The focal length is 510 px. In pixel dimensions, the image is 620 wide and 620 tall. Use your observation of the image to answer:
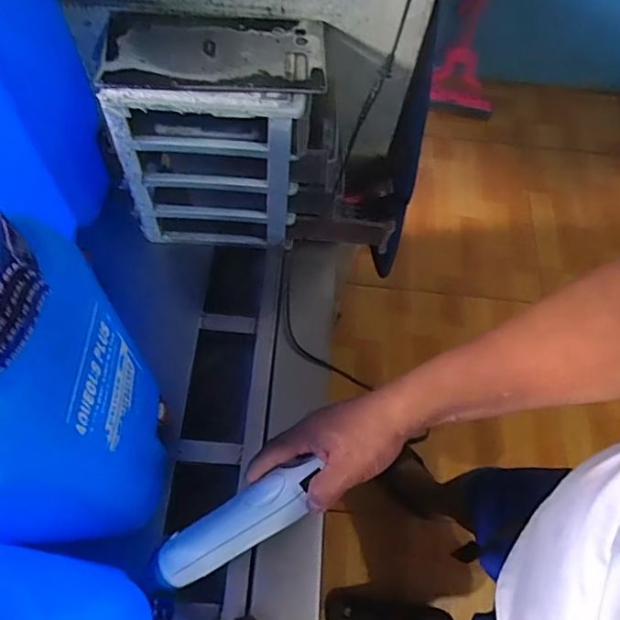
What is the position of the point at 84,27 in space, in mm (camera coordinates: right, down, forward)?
(-279, -350, 639)

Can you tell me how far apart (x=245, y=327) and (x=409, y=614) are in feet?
2.71

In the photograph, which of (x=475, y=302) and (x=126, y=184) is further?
(x=475, y=302)

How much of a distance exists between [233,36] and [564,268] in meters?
1.40

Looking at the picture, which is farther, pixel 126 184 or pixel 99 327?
pixel 126 184

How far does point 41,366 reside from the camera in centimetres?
28.0

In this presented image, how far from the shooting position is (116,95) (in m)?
0.54

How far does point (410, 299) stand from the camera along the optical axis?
151.1 cm

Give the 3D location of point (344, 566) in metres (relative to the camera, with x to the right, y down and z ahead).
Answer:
(0.079, 0.582, 1.165)

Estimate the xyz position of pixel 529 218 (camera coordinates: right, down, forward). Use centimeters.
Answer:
(73.3, -30.5, 172.2)

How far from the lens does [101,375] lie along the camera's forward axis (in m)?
0.37

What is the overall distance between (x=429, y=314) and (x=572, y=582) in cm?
122.2

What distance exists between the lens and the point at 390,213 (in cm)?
81.8

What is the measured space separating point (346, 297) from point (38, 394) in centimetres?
121.6

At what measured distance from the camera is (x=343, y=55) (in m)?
0.67

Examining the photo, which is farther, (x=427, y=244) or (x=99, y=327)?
(x=427, y=244)

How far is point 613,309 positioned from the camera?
0.34 meters

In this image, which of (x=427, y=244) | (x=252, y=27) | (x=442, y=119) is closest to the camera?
(x=252, y=27)

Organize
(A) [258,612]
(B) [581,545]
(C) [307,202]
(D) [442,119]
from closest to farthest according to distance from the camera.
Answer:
(B) [581,545] < (C) [307,202] < (A) [258,612] < (D) [442,119]

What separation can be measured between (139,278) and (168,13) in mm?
337

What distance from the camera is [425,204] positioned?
168.5 cm

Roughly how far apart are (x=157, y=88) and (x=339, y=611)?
1083mm

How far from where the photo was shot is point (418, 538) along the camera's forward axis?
1.18 meters
